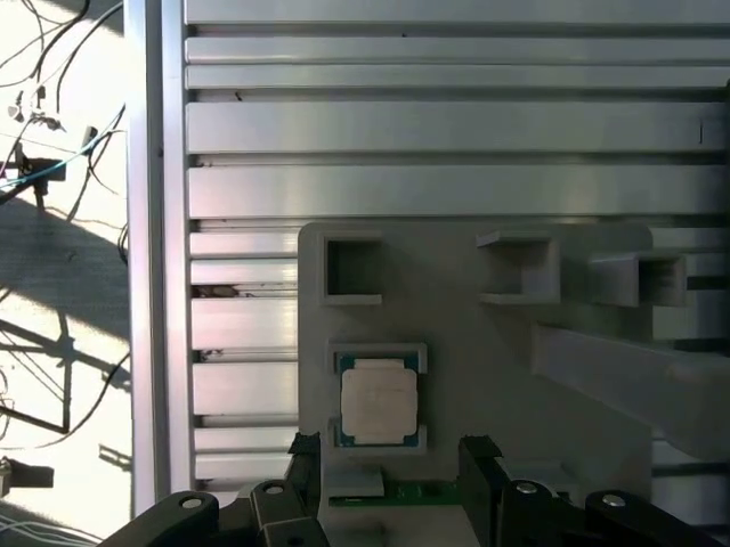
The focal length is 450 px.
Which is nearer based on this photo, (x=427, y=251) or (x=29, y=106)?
(x=427, y=251)

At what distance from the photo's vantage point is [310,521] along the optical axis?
0.094 meters

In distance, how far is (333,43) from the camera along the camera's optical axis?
0.899 feet

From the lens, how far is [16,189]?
3.407ft

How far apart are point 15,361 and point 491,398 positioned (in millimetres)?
1227

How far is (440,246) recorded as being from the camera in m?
0.270

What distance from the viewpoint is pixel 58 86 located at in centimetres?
106.9

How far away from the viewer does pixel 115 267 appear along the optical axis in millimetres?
1080

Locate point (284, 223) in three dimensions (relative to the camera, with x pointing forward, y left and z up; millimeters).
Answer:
(275, 49, 34)

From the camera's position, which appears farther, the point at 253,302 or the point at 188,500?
the point at 253,302

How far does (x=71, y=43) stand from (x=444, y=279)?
4.060 ft

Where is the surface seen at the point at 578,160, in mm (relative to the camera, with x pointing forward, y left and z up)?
(281, -134, 75)

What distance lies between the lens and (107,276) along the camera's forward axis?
107.9cm

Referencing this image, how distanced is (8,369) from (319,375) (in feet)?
3.839

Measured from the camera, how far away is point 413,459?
271 millimetres

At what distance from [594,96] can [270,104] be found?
201 mm

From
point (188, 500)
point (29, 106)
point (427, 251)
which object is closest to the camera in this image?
point (188, 500)
